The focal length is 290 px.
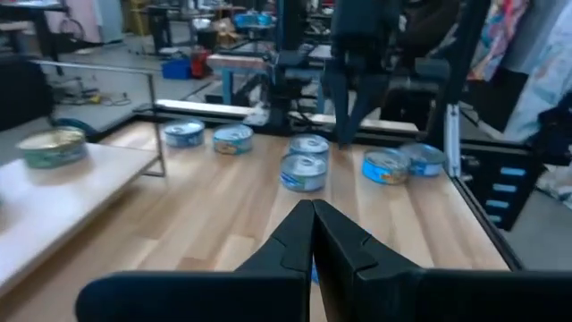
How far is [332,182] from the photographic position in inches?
20.50

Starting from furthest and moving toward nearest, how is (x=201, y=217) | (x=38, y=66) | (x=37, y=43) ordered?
(x=37, y=43) > (x=38, y=66) > (x=201, y=217)

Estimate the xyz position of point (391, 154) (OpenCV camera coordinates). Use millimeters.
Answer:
(200, -19, 561)

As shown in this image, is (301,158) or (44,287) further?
(301,158)

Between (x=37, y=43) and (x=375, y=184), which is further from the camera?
(x=37, y=43)

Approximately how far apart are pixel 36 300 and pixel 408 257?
0.418 m

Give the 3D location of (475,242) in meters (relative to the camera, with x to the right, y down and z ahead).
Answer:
(0.261, 0.109, 0.398)

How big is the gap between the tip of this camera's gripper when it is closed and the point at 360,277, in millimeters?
53

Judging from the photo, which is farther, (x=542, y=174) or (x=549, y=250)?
(x=549, y=250)

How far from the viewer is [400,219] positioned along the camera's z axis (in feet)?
1.430

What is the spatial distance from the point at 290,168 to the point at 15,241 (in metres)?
0.355

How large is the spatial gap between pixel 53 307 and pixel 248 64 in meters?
1.553

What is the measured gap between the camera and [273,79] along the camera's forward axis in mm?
621

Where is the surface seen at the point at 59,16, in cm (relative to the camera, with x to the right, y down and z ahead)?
(-277.0, -178.5, 347.4)

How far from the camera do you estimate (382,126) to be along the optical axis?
713mm

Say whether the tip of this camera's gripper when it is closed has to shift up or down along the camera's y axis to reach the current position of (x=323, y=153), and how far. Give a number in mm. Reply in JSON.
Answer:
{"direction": "up", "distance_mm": 39}

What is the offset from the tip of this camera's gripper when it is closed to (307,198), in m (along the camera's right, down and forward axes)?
(0.023, 0.037, 0.365)

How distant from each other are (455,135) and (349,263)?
24.51 inches

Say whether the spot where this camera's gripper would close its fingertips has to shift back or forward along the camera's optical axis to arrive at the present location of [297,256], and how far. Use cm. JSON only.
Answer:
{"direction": "back", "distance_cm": 4.6}

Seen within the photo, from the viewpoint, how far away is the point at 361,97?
29.6 centimetres

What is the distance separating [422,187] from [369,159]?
105mm

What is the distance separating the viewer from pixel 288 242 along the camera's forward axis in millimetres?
70

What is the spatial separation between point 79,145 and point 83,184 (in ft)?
0.289

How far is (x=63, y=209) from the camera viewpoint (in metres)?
0.350

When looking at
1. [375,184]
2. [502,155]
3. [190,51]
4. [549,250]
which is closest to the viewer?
[375,184]

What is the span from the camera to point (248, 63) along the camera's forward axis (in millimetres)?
1662

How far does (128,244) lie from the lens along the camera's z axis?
36.4 centimetres
